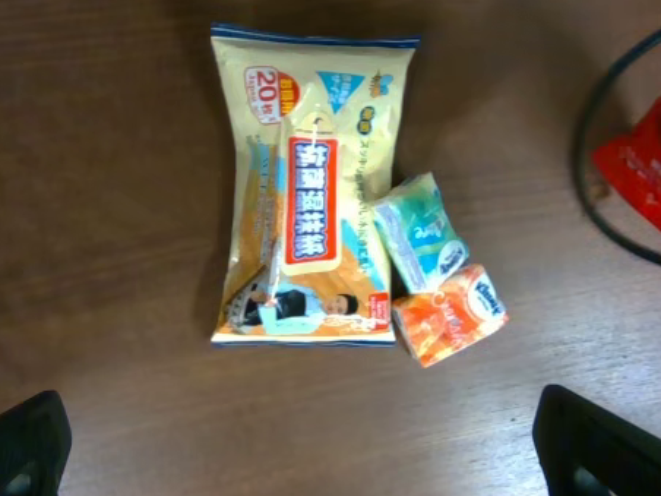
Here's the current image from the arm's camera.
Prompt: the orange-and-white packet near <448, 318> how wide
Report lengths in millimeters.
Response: 48 mm.

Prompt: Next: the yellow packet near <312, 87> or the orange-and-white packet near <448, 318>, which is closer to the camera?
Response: The yellow packet.

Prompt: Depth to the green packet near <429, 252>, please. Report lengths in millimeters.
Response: 327 mm.

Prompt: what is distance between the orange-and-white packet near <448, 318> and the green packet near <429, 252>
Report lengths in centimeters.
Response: 5.8 cm.

